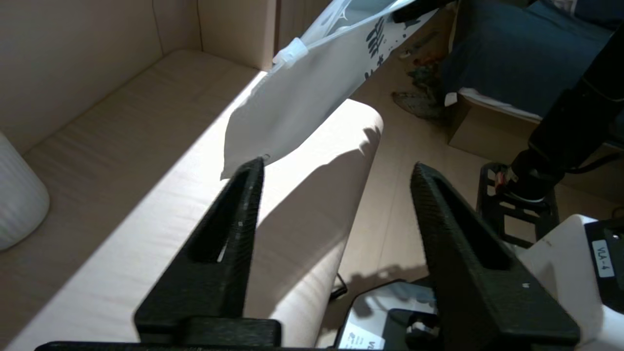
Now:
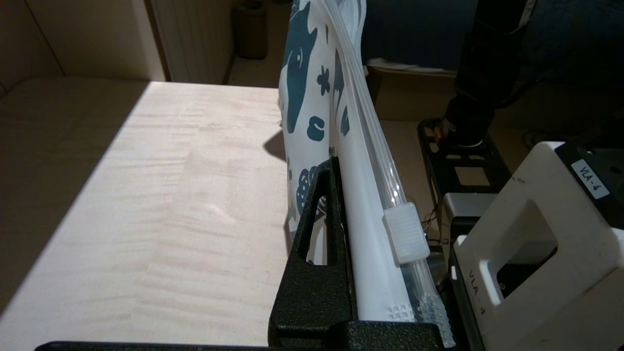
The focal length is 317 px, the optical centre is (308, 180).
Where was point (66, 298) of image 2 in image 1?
[171, 210]
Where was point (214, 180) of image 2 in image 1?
[286, 162]
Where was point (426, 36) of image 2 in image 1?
[529, 79]
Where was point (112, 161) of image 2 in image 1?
[220, 126]
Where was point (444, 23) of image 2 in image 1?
[554, 70]
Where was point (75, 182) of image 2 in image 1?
[192, 134]
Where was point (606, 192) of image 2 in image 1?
[612, 274]
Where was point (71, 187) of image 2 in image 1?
[189, 138]
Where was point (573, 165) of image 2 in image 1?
[594, 242]
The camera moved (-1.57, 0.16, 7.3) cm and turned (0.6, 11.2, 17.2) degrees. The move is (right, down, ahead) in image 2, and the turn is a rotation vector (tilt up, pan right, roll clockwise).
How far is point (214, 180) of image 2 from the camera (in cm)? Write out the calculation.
In image 1: (286, 162)
Lens distortion: small
With the camera's turn undone = (286, 162) rotated by (-0.6, -11.2, -17.2) degrees = (219, 182)
Shift in x = 219 - 214 = 5 px, too small to triangulate
Depth by eye: about 30.0 cm
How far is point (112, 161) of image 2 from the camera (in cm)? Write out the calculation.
In image 1: (220, 126)
Lens distortion: small
With the camera's turn undone = (220, 126) rotated by (-0.6, -11.2, -17.2) degrees = (137, 166)
Shift in x = 137 - 112 = 25 px
Pixels from centre = 137 - 308 = -171 px
Depth = (focal length * move right - pixels from centre * move ahead) / shift = (317 * (-1.57) - (-171) * 7.3) / 25 = (-497.69 - (-1248.3)) / 25 = 750.61 / 25 = 30.0 cm
